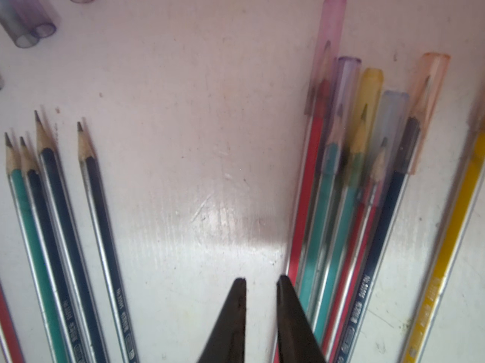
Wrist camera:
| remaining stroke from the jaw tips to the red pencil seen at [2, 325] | 3.1 centimetres |
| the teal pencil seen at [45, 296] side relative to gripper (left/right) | left |
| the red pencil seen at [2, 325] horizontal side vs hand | left |
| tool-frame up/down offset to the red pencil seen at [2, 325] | down: 7.5 centimetres |
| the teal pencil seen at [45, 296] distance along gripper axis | 3.1 centimetres |
